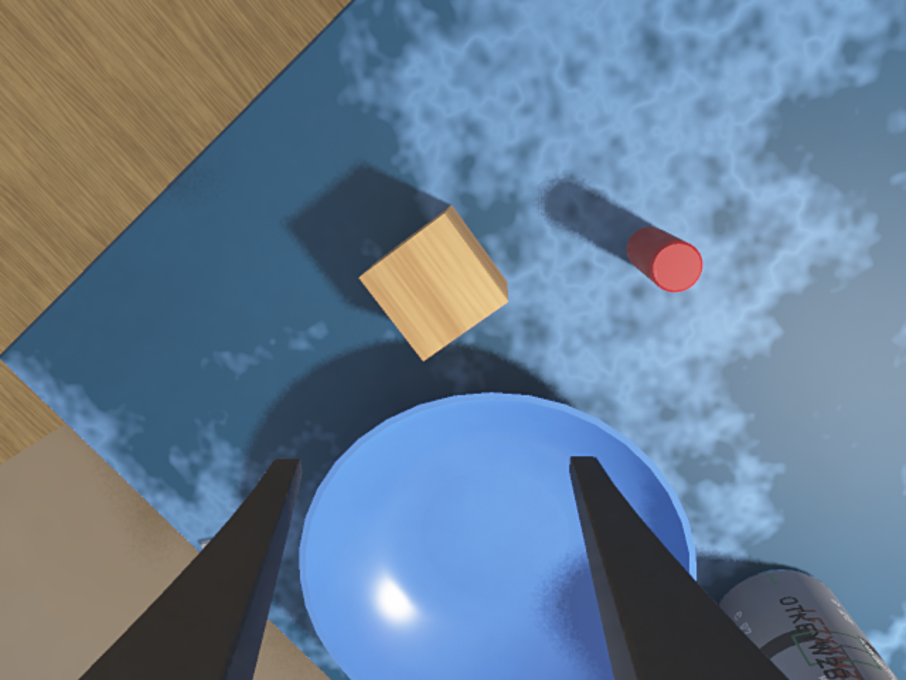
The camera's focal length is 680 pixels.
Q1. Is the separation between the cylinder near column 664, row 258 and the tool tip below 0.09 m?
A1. nope

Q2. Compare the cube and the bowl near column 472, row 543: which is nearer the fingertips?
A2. the cube

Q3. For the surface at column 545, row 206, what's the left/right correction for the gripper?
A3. right: 0.049 m

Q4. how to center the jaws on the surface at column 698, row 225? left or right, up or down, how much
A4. right: 0.119 m; up: 0.008 m

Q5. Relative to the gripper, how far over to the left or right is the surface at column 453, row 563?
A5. right: 0.006 m

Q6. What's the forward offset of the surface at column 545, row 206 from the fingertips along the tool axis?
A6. about 0.166 m

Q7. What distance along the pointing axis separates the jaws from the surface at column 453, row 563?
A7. about 0.121 m

